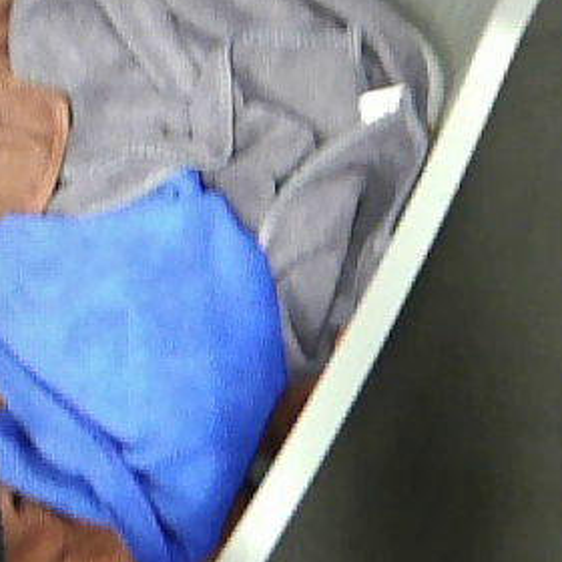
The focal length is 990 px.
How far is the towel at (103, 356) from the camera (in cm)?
37.8
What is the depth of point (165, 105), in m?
0.416
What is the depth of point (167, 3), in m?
0.419
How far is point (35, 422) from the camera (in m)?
0.374
